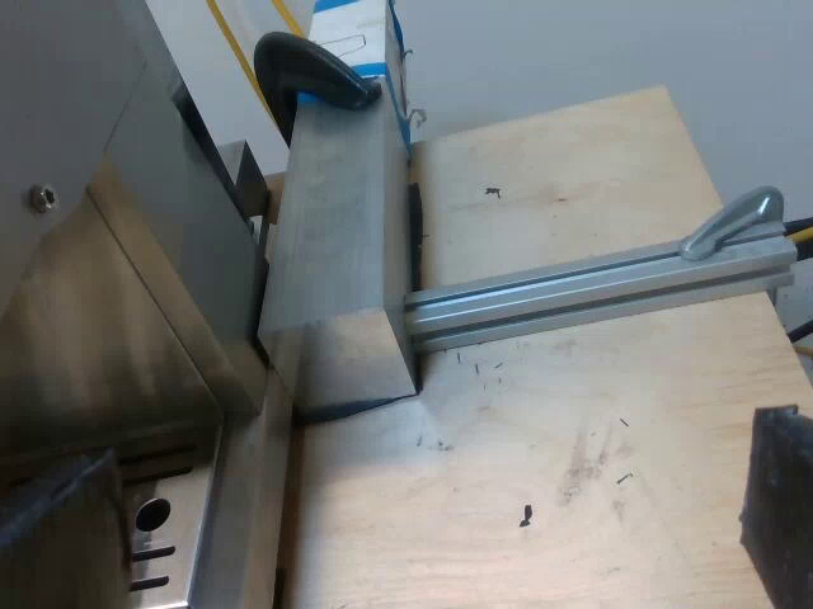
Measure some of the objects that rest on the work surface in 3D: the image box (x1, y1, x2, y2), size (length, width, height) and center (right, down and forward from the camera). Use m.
- aluminum extrusion bar: [406, 222, 796, 351], [0.234, 0.027, 0.031], [0.118, -0.007, 0.493] m

